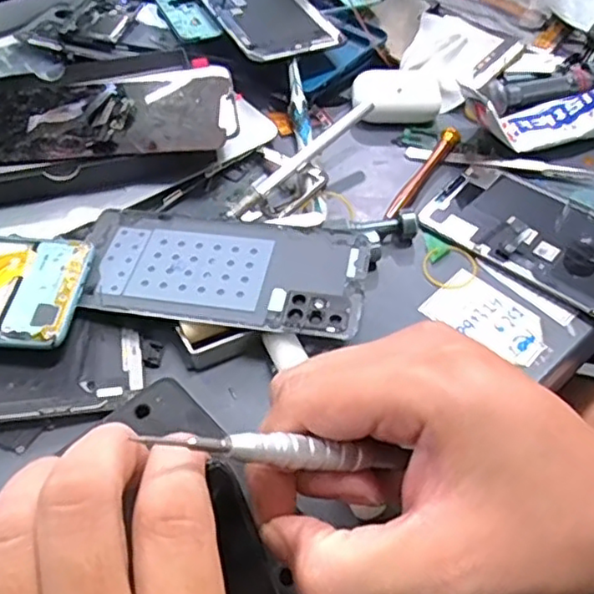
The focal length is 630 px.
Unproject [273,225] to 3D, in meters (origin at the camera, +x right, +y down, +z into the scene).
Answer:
(-0.013, -0.039, 0.343)

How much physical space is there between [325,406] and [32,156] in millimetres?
258

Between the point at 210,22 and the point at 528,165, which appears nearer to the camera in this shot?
the point at 528,165

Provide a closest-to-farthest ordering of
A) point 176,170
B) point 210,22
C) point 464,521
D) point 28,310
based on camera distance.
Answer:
point 464,521 → point 28,310 → point 176,170 → point 210,22

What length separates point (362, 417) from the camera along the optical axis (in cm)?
19.6

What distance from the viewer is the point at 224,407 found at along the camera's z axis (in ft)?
0.964

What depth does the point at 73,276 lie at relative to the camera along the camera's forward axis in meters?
0.315

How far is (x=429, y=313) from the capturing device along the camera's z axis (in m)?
0.328

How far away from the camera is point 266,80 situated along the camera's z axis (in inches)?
17.21

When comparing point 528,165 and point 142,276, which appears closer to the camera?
point 142,276

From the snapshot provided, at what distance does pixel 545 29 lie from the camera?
1.587ft

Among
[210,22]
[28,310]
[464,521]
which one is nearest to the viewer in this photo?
[464,521]

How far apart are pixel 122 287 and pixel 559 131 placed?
28.7 cm

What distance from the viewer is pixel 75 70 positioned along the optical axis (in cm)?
43.1

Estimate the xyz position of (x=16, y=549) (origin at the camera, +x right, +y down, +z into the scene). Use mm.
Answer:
(-72, 65, 164)

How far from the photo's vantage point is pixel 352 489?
0.214 metres

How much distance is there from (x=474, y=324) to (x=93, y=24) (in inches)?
13.91

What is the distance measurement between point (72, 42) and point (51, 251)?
204mm

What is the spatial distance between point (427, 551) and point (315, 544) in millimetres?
33

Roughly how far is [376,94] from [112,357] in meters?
0.243

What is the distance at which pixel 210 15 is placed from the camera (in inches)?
18.17

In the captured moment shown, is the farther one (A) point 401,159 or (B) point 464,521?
(A) point 401,159

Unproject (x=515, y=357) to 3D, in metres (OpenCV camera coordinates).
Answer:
(0.107, 0.030, 0.314)
